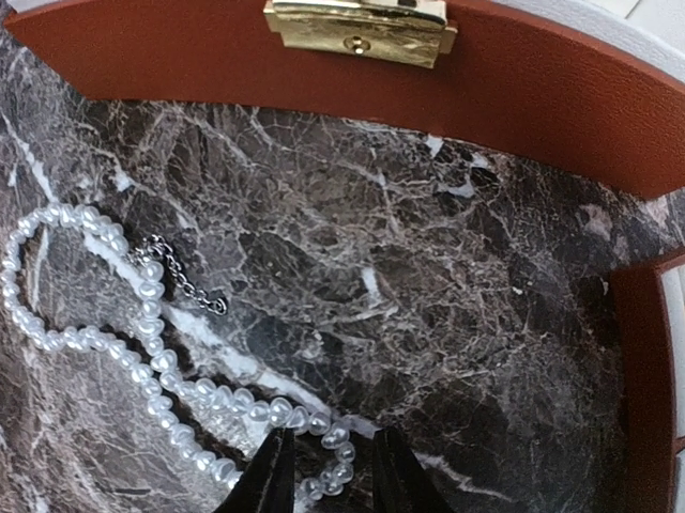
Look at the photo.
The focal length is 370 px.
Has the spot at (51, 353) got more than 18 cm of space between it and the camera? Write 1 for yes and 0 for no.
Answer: 0
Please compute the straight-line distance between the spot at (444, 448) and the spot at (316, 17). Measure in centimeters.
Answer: About 11.7 cm.
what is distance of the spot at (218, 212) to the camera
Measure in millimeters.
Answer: About 112 mm.
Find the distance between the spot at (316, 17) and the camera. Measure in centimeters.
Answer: About 6.1 cm from the camera.
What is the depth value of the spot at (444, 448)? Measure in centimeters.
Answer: I'd estimate 9.7 cm.
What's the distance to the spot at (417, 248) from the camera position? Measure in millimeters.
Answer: It's about 106 mm away.
